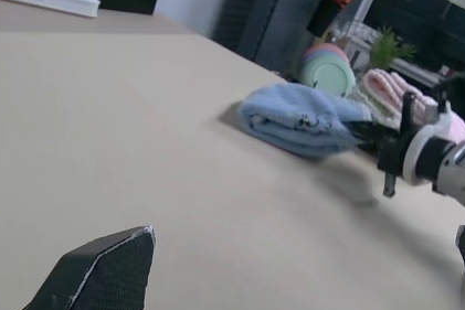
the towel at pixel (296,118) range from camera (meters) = 0.512
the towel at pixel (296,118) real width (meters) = 0.141
